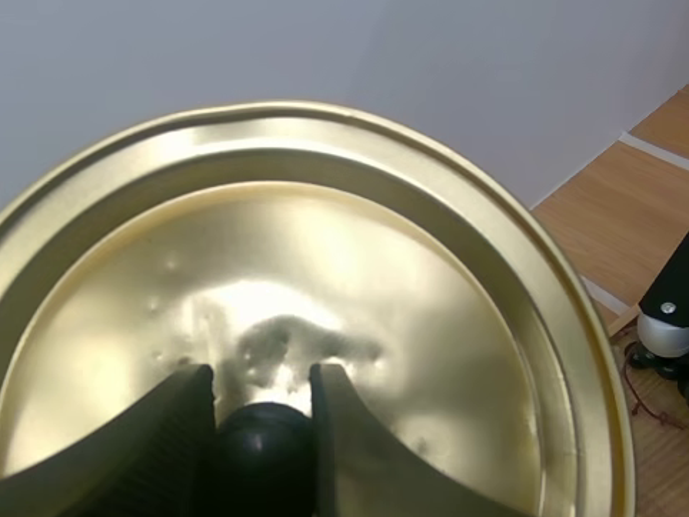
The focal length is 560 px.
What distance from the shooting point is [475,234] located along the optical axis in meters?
0.14

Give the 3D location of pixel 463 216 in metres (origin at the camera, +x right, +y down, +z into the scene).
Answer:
(0.029, -0.011, 0.139)

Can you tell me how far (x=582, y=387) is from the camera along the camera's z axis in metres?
0.13

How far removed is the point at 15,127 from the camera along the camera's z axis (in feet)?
0.90

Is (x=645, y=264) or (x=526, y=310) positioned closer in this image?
(x=526, y=310)

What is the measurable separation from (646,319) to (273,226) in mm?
253

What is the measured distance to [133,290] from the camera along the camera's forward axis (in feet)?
0.47

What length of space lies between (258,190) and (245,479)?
0.07 meters

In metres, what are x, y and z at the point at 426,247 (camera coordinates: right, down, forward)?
(0.021, -0.003, 0.146)

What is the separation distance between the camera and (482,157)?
0.49m

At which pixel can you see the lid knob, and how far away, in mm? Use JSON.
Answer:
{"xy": [262, 477], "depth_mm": 108}

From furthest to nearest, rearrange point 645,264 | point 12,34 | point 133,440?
point 645,264, point 12,34, point 133,440

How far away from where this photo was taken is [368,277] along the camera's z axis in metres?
0.14

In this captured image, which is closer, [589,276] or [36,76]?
[36,76]

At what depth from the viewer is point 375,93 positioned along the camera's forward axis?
0.39 m

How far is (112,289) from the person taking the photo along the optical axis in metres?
0.14

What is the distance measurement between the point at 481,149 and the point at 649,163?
0.20 m

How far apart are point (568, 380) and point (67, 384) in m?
0.12
